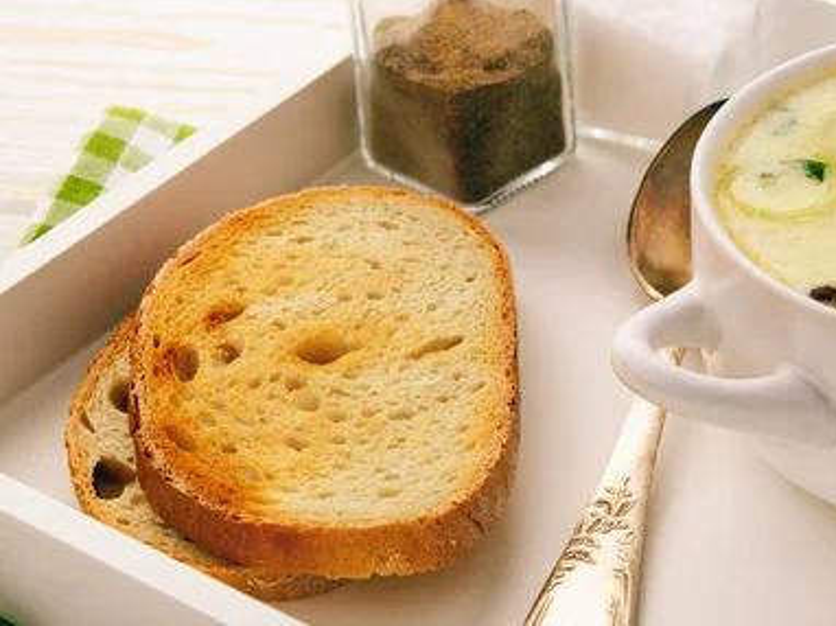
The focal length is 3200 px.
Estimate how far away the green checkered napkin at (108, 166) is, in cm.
87.4
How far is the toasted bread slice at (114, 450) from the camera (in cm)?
72.2
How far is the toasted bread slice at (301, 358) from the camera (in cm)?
73.2
